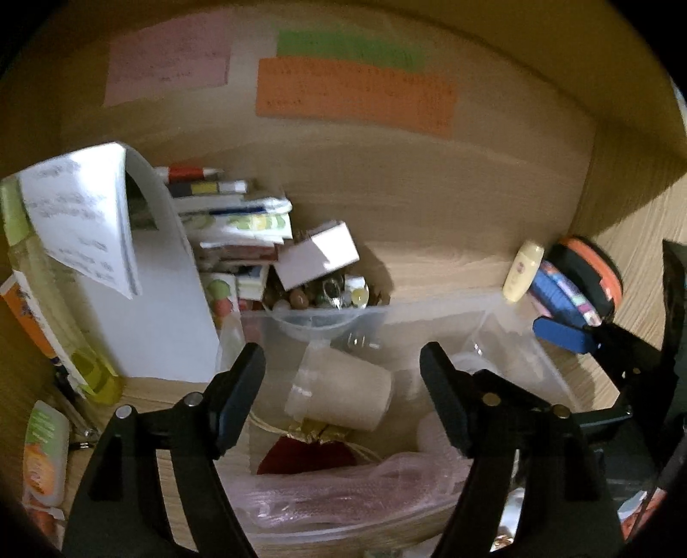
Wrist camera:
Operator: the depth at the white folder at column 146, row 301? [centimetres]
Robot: 15.1 centimetres, roughly.
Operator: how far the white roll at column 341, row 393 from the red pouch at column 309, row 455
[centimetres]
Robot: About 5.2 centimetres apart.
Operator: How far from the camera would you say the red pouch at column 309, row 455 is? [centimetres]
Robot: Its depth is about 15.1 centimetres.
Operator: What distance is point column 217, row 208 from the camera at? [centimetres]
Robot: That's 17.9 centimetres.
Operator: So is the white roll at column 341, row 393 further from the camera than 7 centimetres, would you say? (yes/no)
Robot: yes
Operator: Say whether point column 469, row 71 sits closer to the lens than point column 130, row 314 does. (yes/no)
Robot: no
